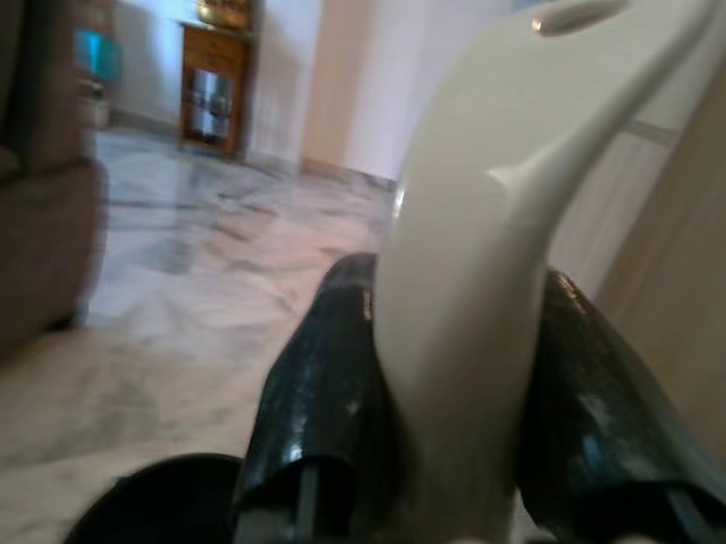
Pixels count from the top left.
How far from the camera would you say the spot at pixel (431, 479) is? A rough figure will do. 62 mm
From the camera's point of view, is the spot at pixel (661, 316) more than 400 mm away? Yes
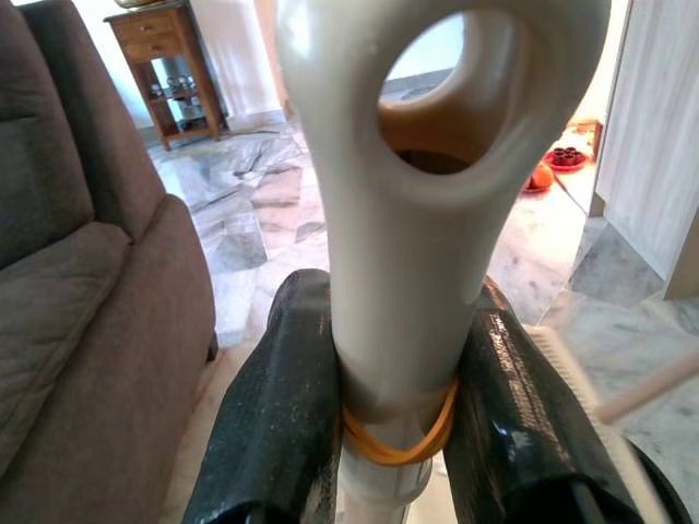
How far from the camera would you say the spot at pixel (40, 213) is? A rough figure will do. 767 mm
From the camera's point of view, is the spot at pixel (25, 391) more than 300 mm away? Yes
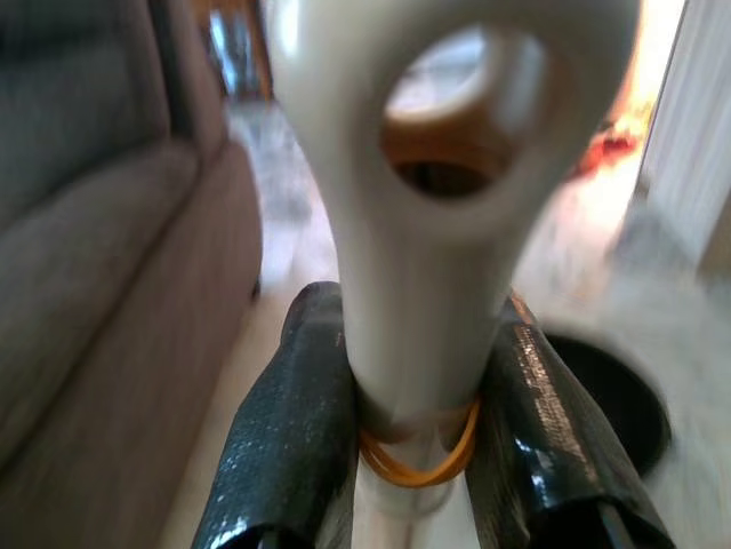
How far from the camera would you say the broom handle at pixel (440, 228) is? A rough figure will do. 67 mm
From the camera's point of view, is the spot at pixel (368, 428) more than 40 mm away? Yes
